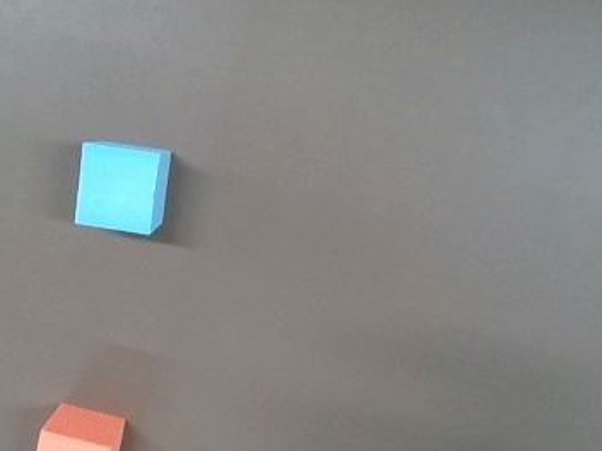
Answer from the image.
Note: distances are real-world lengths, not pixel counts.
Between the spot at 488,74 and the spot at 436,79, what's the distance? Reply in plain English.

About 1.5 inches, straight-line.

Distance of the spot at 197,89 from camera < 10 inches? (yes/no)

No.

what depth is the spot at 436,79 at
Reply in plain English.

Looks like 21.3 inches.

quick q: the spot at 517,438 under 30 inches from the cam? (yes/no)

Yes.

